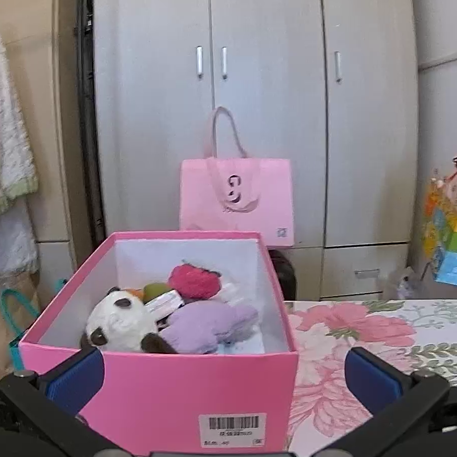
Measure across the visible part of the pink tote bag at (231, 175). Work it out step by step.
True span ≈ 31.0 cm
Opposite edges: (180, 175), (291, 177)
Span in pixels = √((291 - 180)² + (177 - 175)²) = 111 px
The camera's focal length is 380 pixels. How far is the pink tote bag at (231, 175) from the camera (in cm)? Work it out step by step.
Distance = focal length · true span / span in pixels = 380 · 31.0 / 111 = 106.1 cm
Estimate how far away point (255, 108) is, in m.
1.051
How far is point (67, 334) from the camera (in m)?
0.335
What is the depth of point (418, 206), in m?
1.175
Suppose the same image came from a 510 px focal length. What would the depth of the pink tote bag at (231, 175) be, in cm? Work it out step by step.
Distance = focal length · true span / span in pixels = 510 · 31.0 / 111 = 142.4 cm
